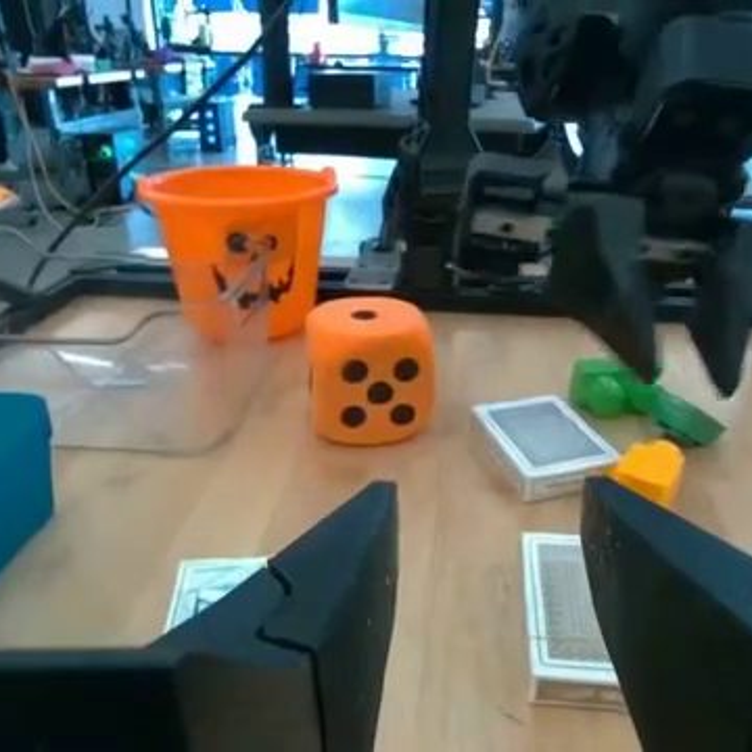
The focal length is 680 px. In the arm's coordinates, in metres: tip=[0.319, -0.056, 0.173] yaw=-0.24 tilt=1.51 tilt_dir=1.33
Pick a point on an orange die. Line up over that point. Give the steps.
Orange die: pixel (372, 366)
Spot straight below the gripper: below the image
Gap right in the image ~ -0.039 m
Gap up in the image ~ 0.303 m
Image right, in the arm's axes = (cos(yaw), sin(yaw)) = (cos(-0.24), sin(-0.24)) = (0.971, -0.238)
Image up, in the arm's axes = (-sin(yaw), cos(yaw)) = (0.238, 0.971)
Move = gap right * image right + gap up * image up = -0.039 * (0.971, -0.238) + 0.303 * (0.238, 0.971) = (0.034, 0.303) m
Goal = tip + move = (0.319, -0.056) + (0.034, 0.303) = (0.353, 0.247) m
Distance to move = sqrt(0.034**2 + 0.303**2) = 0.305 m
Lined up to begin with (within 0.02 m)? 0.305 >= 0.02, so no
